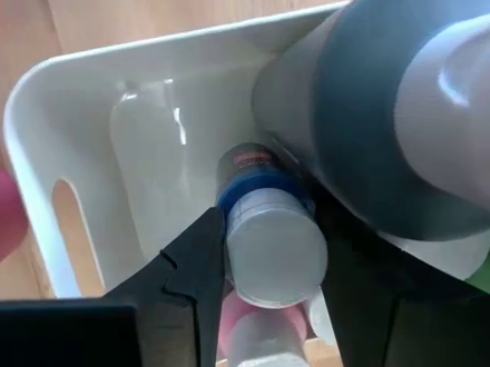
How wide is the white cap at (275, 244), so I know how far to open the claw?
The real width of the white cap at (275, 244) is roughly 2.4 cm.
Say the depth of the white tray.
The white tray is at a depth of 19.2 cm.
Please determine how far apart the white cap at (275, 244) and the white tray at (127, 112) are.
The 3D distance between the white cap at (275, 244) and the white tray at (127, 112) comes to 13.2 cm.
